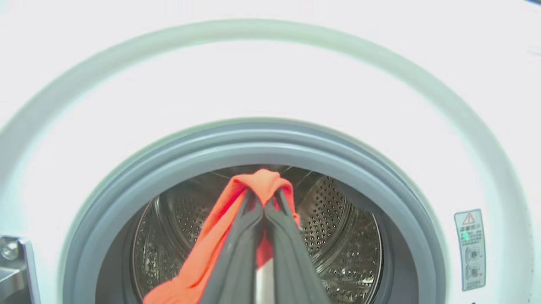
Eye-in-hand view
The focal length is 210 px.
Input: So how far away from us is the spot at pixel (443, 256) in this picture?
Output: 0.148 m
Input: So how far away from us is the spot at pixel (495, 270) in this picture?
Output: 0.151 m
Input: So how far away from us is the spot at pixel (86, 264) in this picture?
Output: 0.130 m
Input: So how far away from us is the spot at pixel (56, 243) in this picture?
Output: 0.126 m
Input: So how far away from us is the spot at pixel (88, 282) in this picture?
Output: 0.133 m
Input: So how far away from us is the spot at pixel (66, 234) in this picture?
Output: 0.127 m
